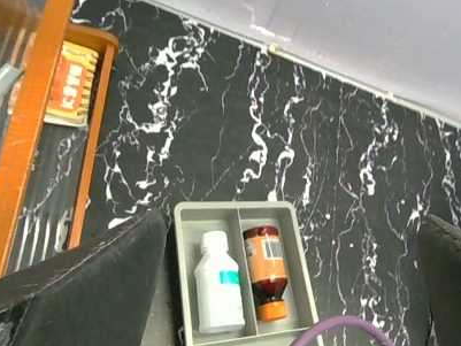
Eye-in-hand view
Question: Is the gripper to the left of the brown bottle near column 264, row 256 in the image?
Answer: no

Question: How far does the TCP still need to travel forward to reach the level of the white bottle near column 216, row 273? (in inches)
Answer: 5.1 in

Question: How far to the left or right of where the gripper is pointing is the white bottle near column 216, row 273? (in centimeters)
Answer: left: 7.7 cm

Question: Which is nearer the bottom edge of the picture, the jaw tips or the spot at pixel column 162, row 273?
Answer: the spot at pixel column 162, row 273

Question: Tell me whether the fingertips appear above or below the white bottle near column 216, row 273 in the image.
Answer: above

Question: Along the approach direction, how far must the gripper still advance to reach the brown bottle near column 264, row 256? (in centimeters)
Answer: 15.7 cm

